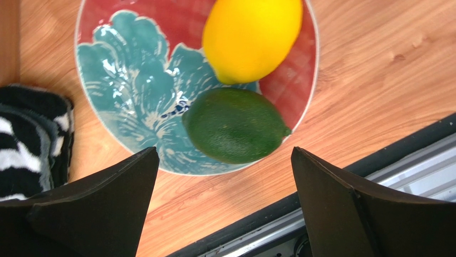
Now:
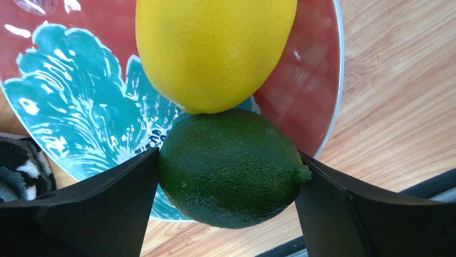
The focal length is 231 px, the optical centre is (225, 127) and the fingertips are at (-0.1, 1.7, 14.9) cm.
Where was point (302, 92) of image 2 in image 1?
[291, 84]
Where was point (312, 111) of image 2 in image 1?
[296, 96]
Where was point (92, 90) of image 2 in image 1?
[141, 63]
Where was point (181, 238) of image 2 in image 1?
[175, 203]
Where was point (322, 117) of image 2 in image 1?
[302, 101]
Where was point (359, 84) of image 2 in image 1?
[323, 87]
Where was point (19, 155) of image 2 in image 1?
[62, 106]
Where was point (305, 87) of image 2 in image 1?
[293, 80]
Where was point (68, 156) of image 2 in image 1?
[107, 112]
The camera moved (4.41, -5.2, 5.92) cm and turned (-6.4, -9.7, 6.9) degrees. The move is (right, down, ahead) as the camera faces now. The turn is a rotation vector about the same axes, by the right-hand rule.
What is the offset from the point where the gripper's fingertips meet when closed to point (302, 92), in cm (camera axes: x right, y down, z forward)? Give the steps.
Match in image 1: (291, 84)
Lens distortion: small
Corrected for the turn = (291, 84) rotated by (6.4, 9.7, -6.9) degrees = (331, 42)
Shift in y = 42 - 92 = -50 px
Pixels from centre = 42 - 127 = -85 px
Depth = (focal length * move down - pixels from centre * move ahead) / shift = (231 * (-5.2) - (-85) * 5.92) / (-50) = (-1201.2 - (-503.2)) / (-50) = -698 / (-50) = 14.0 cm
Right of the camera = (x - centre x) * depth / focal length = (302 - 225) * 14.0 / 231 = 4.7 cm
Down from the camera = (y - centre y) * depth / focal length = (92 - 127) * 14.0 / 231 = -2.1 cm
Offset = (right, down, depth) - fingertips = (4.7, -2.1, 14.0) - (-0.1, 1.7, 14.9) = (4.8, -3.8, -0.9) cm
Would closing now pinch that exact spot? no
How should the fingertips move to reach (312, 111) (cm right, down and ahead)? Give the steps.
Match in image 1: (296, 96)
Lens distortion: small
Corrected for the turn = (296, 96) rotated by (6.4, 9.7, -6.9) degrees = (338, 54)
Shift in y = 54 - 111 = -57 px
Pixels from centre = 54 - 127 = -73 px
Depth = (focal length * move down - pixels from centre * move ahead) / shift = (231 * (-5.2) - (-73) * 5.92) / (-57) = (-1201.2 - (-432.16)) / (-57) = -769.04 / (-57) = 13.5 cm
Right of the camera = (x - centre x) * depth / focal length = (312 - 225) * 13.5 / 231 = 5.1 cm
Down from the camera = (y - centre y) * depth / focal length = (111 - 127) * 13.5 / 231 = -0.9 cm
Offset = (right, down, depth) - fingertips = (5.1, -0.9, 13.5) - (-0.1, 1.7, 14.9) = (5.2, -2.6, -1.4) cm
Would closing now pinch that exact spot? no
